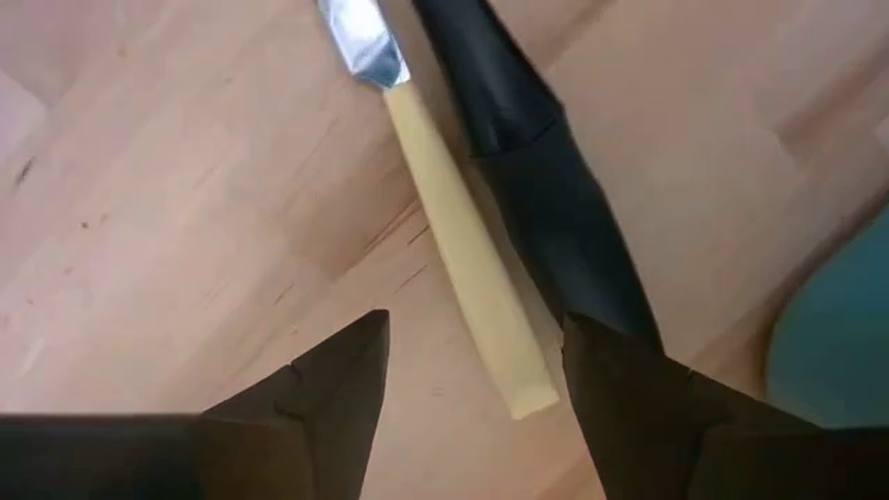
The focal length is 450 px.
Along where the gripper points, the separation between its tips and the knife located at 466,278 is 4.0 cm.
